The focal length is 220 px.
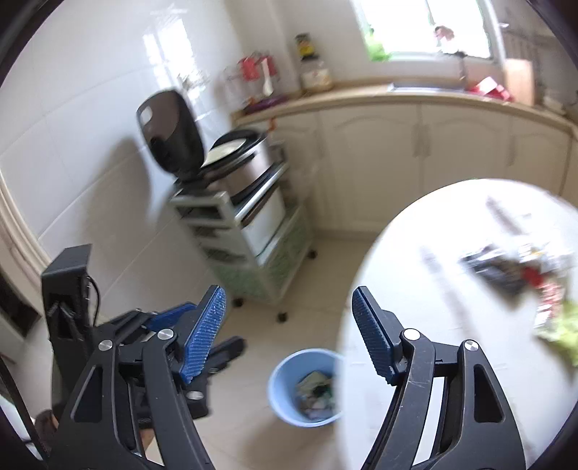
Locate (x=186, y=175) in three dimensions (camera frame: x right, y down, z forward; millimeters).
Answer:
(-298, -175, 611)

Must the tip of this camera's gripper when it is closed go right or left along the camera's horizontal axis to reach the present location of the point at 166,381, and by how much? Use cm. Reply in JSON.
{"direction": "left", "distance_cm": 3.7}

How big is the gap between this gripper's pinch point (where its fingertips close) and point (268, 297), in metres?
0.788

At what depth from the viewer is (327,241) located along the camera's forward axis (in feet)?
4.003

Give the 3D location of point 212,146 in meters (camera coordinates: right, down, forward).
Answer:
(-0.296, -0.355, 0.828)

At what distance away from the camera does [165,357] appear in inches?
2.39

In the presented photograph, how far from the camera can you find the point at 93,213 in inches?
19.58

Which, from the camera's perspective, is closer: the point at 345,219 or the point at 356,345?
the point at 356,345

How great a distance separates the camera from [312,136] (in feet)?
2.887

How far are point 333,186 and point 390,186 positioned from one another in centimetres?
26.1

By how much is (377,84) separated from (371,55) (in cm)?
18.5

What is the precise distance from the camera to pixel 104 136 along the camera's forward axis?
0.485 m

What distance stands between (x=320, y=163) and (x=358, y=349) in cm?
88.7

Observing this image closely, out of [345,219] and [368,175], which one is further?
[345,219]

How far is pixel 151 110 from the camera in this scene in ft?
1.495

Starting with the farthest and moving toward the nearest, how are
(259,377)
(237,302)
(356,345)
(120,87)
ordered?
(237,302)
(259,377)
(120,87)
(356,345)

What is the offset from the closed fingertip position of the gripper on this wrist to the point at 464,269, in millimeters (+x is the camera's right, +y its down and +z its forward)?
(189, 1, 53)

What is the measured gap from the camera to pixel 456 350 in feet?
0.201

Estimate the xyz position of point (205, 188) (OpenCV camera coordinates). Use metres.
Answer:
(-0.244, -0.137, 0.638)

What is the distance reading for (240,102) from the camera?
100.4 centimetres

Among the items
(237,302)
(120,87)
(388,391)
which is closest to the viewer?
(388,391)

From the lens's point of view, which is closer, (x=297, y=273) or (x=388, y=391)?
(x=388, y=391)

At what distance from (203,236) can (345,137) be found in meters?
0.682

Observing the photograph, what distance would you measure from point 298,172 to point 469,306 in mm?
878

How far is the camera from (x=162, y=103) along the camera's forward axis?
0.441 metres

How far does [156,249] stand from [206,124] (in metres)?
0.565

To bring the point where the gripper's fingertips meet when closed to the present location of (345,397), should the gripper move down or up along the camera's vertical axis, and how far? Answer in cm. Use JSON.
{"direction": "down", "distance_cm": 8.9}
